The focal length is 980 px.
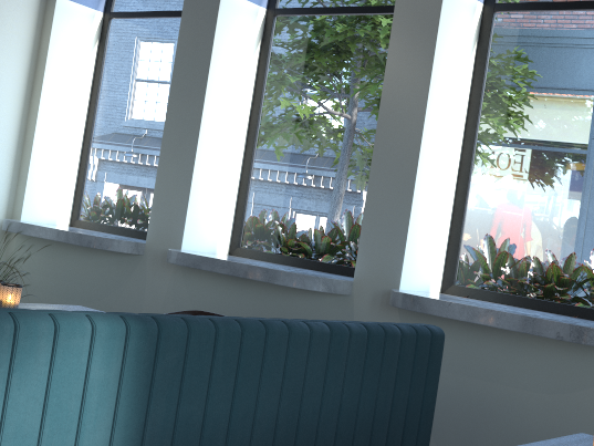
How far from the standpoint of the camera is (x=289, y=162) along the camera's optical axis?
639cm

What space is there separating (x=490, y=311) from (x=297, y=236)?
1.92m

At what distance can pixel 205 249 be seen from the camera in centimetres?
638

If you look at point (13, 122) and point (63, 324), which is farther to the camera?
point (13, 122)

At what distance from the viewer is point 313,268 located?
243 inches

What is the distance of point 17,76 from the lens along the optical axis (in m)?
7.09

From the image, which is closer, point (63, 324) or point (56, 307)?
point (63, 324)

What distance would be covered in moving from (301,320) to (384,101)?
2.67 m

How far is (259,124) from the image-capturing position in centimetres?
657

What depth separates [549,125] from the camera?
5.40 metres

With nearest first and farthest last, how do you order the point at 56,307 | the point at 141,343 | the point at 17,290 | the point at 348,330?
the point at 141,343
the point at 348,330
the point at 17,290
the point at 56,307

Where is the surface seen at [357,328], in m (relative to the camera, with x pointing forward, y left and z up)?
(3.17, -0.19, -0.34)

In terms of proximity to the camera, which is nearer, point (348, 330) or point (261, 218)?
point (348, 330)

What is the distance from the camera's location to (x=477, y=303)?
197 inches

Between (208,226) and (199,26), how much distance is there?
1.30 metres

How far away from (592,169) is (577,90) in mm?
445

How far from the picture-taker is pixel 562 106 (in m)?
5.37

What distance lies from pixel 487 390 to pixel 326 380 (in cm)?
211

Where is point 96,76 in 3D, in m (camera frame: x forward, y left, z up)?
(7.52, 1.55, 1.13)

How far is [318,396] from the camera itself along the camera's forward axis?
3000 millimetres

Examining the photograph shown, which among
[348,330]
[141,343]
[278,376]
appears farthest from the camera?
[348,330]

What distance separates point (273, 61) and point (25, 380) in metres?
4.71

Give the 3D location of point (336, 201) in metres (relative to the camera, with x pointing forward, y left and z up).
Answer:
(6.15, -0.25, 0.13)
